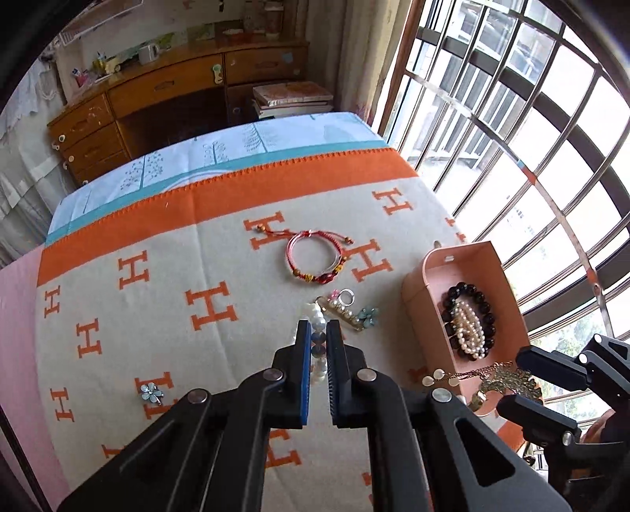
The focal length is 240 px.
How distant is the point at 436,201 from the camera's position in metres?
0.33

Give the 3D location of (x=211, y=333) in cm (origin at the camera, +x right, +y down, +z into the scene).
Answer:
(-9.8, 6.3, 21.1)

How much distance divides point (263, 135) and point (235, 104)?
27.26 inches

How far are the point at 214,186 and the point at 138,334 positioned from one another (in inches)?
8.31

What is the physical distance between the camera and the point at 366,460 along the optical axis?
0.17 metres

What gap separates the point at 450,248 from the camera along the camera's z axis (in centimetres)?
22.7

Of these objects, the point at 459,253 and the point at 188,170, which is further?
the point at 188,170

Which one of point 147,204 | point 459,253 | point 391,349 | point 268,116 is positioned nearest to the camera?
point 391,349

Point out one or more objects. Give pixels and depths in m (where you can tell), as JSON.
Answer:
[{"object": "blue flower", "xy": [152, 392], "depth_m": 0.166}, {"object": "small pearl bracelet", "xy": [469, 329]}, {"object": "white pearl bracelet", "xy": [318, 347]}, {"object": "black bead bracelet", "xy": [469, 292]}, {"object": "box", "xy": [453, 264], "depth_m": 0.266}]

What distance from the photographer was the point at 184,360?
19.5 cm

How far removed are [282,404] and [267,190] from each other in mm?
280

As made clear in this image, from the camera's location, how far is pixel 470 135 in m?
0.52

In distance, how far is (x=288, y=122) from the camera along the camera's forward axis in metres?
0.39

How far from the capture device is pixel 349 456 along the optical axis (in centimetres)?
16.9

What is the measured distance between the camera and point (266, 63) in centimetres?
69.9

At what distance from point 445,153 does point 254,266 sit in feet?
5.31

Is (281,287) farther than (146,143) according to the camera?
No

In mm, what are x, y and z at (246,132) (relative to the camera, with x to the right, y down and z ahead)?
(-118, -238, 370)
